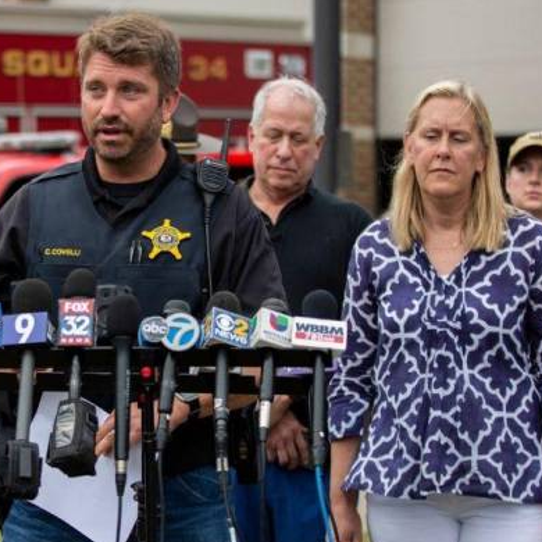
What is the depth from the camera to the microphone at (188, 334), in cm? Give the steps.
Opposite edges: (169, 301), (161, 452)
Actual span across the line of sight ≈ 29.9 cm
Span in pixels = √((169 - 161)² + (452 - 301)²) = 151 px
Focal length ≈ 1770 px
Distance from the camera = focal length · actual span / span in pixels = 1770 · 29.9 / 151 = 350.5 cm
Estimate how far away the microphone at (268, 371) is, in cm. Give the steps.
Opposite edges: (276, 299), (281, 447)
Actual span across the line of sight ≈ 29.1 cm
Span in pixels = √((281 - 276)² + (447 - 299)²) = 148 px
Distance from the camera = focal length · actual span / span in pixels = 1770 · 29.1 / 148 = 348.0 cm
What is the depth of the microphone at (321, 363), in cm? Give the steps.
Opposite edges: (322, 289), (320, 475)
Actual span across the line of sight ≈ 36.6 cm
Span in pixels = √((322 - 320)² + (475 - 289)²) = 186 px
Distance from the camera = focal length · actual span / span in pixels = 1770 · 36.6 / 186 = 348.3 cm
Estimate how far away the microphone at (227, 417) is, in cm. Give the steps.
Opposite edges: (218, 291), (229, 481)
Actual span across the line of sight ≈ 37.5 cm
Span in pixels = √((229 - 218)² + (481 - 291)²) = 190 px
Distance from the camera = focal length · actual span / span in pixels = 1770 · 37.5 / 190 = 349.3 cm
